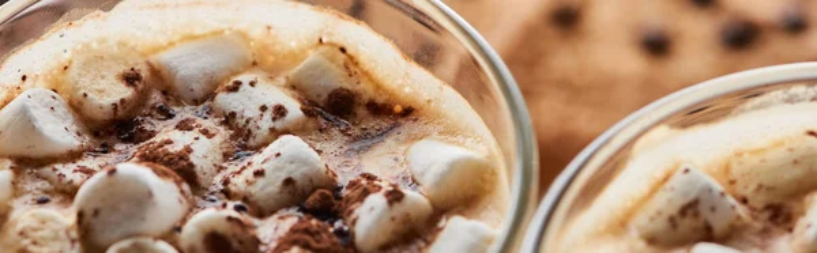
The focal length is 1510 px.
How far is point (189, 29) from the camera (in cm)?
25.0
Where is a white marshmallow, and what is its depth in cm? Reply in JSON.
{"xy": [686, 210], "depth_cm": 20.1}
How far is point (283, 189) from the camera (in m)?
0.211
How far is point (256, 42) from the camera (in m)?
0.245
